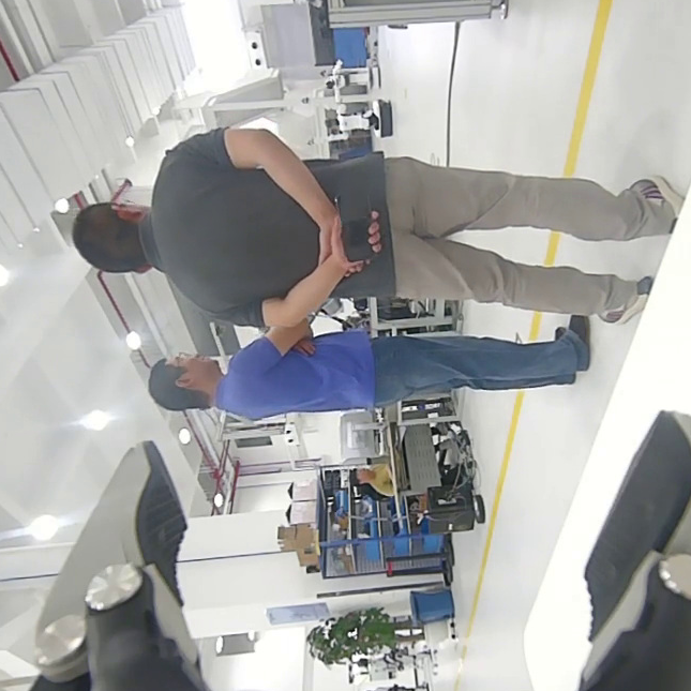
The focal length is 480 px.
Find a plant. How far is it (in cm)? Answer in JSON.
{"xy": [365, 630], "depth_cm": 587.9}
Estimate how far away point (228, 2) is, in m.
4.44
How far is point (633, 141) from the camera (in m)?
1.50
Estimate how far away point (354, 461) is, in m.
4.96
